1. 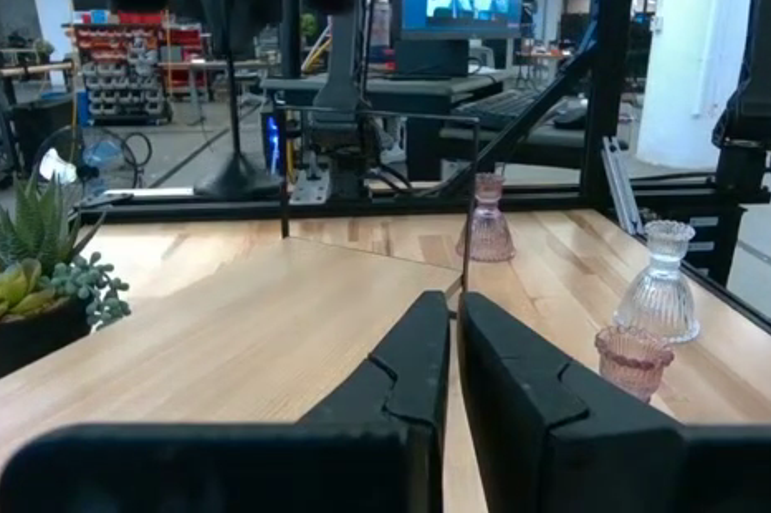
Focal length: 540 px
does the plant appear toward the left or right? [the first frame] left
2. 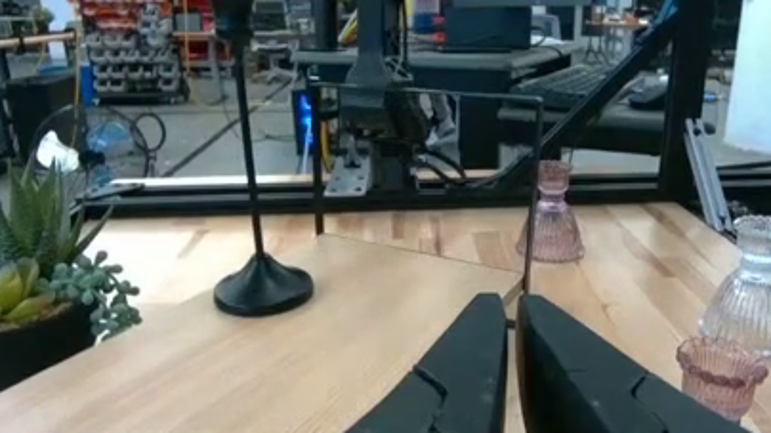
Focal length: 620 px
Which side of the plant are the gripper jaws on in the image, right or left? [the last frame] right
